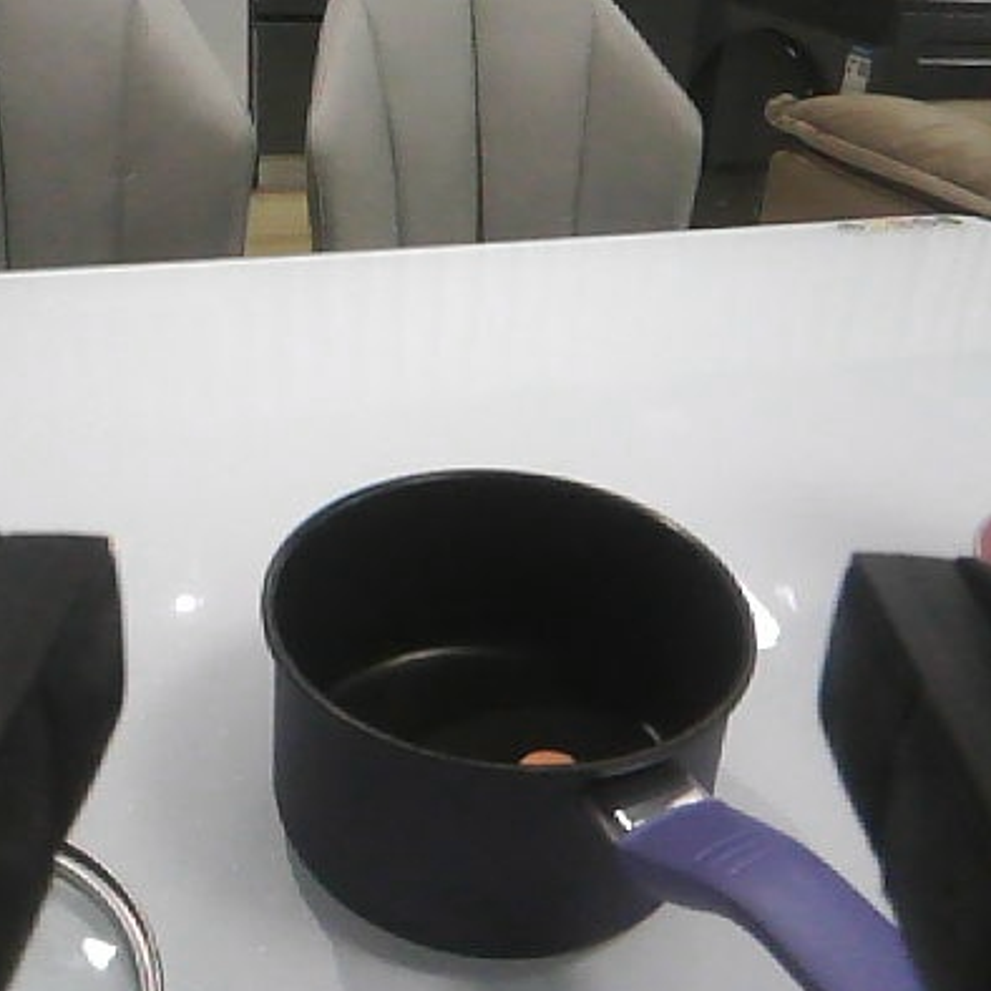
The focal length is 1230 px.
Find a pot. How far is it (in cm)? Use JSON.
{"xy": [511, 655], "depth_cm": 52.2}
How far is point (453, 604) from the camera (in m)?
0.518
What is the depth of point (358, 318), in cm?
86.0
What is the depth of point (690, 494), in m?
0.674
